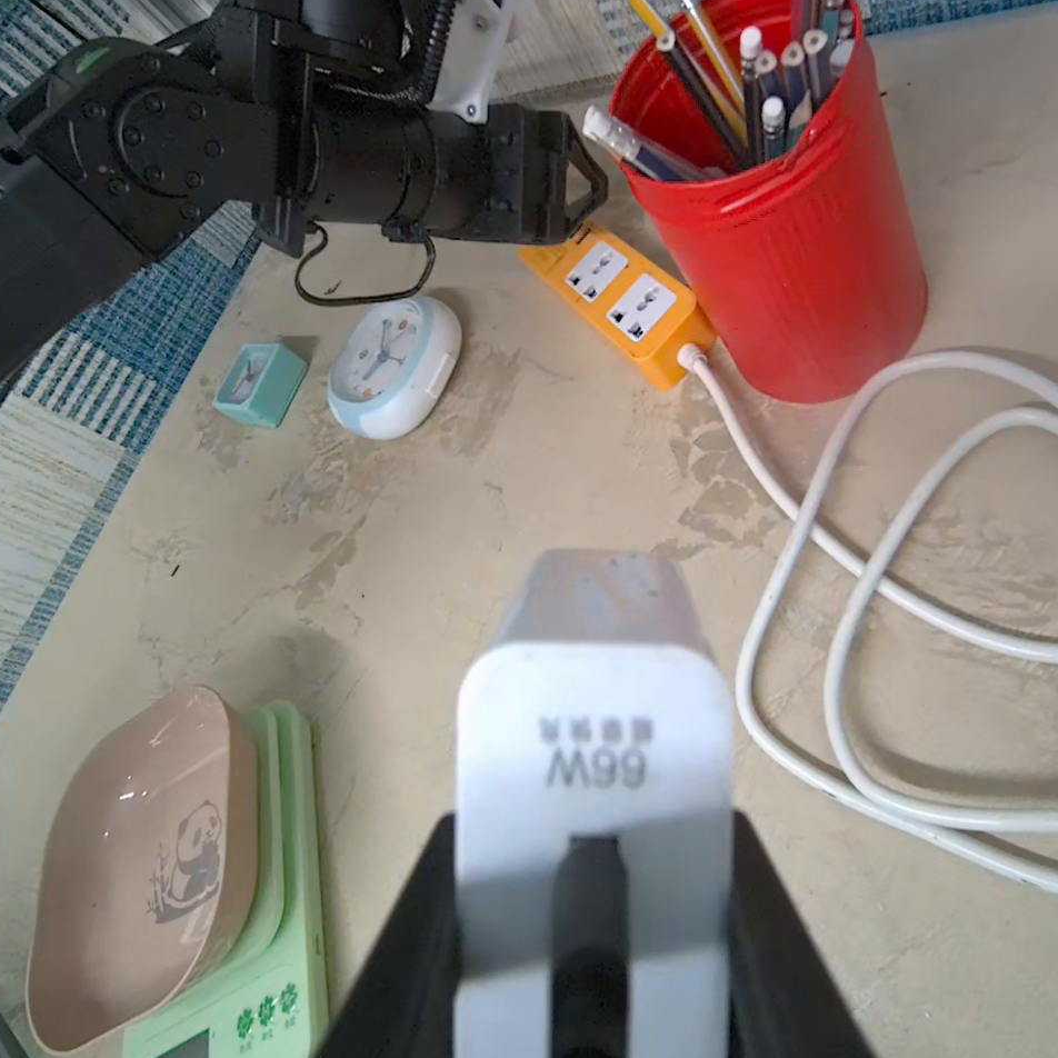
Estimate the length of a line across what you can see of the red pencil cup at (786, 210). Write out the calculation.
True size ≈ 10.1 cm
Opposite edges: (665, 239), (901, 183)
Size in pixels = √((901 − 665)² + (239 − 183)²) = 243 px
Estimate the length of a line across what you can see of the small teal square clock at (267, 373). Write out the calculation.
True size ≈ 6.7 cm
Opposite edges: (241, 422), (282, 346)
Size in pixels = √((282 − 241)² + (422 − 346)²) = 86 px
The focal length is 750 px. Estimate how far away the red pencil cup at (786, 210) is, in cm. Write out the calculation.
Distance from the camera = focal length × true size ÷ size in pixels = 750 × 10.1 ÷ 243 = 31.2 cm
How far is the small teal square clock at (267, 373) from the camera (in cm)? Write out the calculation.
Distance from the camera = focal length × true size ÷ size in pixels = 750 × 6.7 ÷ 86 = 58.4 cm
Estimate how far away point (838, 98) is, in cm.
26.2
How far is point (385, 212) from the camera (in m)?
0.363
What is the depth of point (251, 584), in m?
0.553
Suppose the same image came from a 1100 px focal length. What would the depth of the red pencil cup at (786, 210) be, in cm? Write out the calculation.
Distance from the camera = focal length × true size ÷ size in pixels = 1100 × 10.1 ÷ 243 = 45.7 cm
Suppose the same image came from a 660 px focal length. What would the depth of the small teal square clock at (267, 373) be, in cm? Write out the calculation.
Distance from the camera = focal length × true size ÷ size in pixels = 660 × 6.7 ÷ 86 = 51.4 cm
